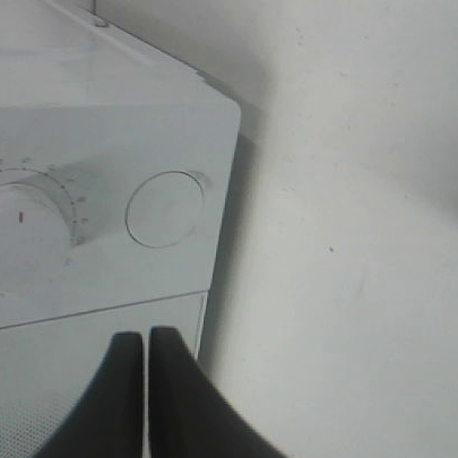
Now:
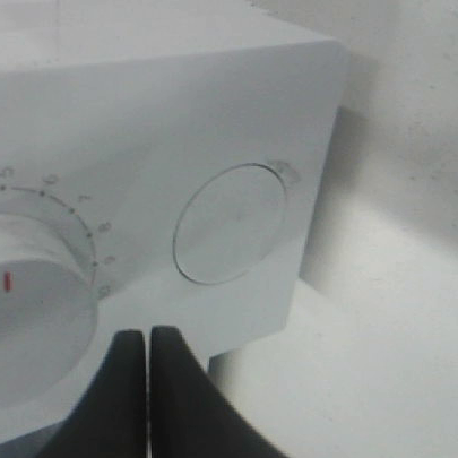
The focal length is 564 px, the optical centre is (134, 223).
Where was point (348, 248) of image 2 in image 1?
[251, 235]
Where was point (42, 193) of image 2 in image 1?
[46, 175]
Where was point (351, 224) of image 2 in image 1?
[253, 219]
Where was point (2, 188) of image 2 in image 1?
[24, 169]
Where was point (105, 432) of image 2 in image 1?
on the gripper
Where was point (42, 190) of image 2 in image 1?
[46, 173]
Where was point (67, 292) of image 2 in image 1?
[53, 229]
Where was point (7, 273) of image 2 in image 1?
[21, 212]
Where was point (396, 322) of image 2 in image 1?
[270, 283]
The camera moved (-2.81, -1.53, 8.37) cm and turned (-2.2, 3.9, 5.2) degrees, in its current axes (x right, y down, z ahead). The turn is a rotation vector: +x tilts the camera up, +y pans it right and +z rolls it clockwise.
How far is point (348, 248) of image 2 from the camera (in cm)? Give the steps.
Same point in image 1: (251, 235)
Lens distortion: small
With the camera's turn undone = (251, 235) rotated by (2.2, -3.9, -5.2) degrees = (211, 205)
Parallax in x = 211 - 348 = -137 px
Pixels from centre = 211 - 134 = 77 px
Depth = (focal length * move right - pixels from centre * move ahead) / parallax = (564 * (-2.81) - 77 * 8.37) / (-137) = (-1584.84 - 644.49) / (-137) = -2229.33 / (-137) = 16.3 cm
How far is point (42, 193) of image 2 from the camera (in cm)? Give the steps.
Same point in image 1: (46, 175)
Lens distortion: small
With the camera's turn undone = (46, 175) rotated by (2.2, -3.9, -5.2) degrees = (1, 162)
Parallax in x = 1 - 42 = -41 px
Pixels from centre = 1 - 134 = -133 px
Depth = (focal length * move right - pixels from centre * move ahead) / parallax = (564 * (-2.81) - (-133) * 8.37) / (-41) = (-1584.84 - (-1113.21)) / (-41) = -471.63 / (-41) = 11.5 cm
